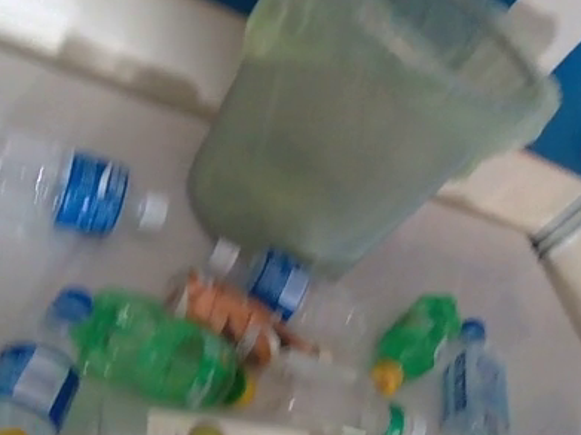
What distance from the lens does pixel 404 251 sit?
2.512ft

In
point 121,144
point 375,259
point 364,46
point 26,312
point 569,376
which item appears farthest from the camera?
point 569,376

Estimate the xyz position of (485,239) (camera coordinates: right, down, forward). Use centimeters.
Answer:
(30.6, 3.5, 90.5)

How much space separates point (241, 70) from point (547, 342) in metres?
0.58

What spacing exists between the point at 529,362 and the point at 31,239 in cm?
61.2

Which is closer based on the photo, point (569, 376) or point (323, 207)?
point (323, 207)

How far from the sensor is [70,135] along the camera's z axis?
1.936 ft

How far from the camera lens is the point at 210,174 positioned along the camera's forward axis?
59.1 centimetres

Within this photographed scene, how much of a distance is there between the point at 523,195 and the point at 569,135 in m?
0.13

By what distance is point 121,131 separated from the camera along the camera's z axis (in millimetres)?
634

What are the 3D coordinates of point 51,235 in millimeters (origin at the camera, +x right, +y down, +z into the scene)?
(-201, 15, 501)

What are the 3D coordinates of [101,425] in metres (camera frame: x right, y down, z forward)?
(-0.116, 0.129, 0.360)

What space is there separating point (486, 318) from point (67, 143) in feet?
1.81

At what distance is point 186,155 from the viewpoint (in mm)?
664

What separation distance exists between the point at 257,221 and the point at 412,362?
0.668 feet

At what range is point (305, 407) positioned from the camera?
450 millimetres

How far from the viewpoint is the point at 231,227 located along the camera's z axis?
578 mm

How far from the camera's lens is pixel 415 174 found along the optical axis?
489 millimetres

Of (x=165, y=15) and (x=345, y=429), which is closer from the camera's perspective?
(x=345, y=429)

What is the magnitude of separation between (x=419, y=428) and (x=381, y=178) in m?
0.23

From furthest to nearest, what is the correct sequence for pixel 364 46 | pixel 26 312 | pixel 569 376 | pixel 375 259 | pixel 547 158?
1. pixel 547 158
2. pixel 569 376
3. pixel 375 259
4. pixel 26 312
5. pixel 364 46

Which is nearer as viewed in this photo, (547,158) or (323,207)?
(323,207)

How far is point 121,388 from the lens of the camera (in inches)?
14.70
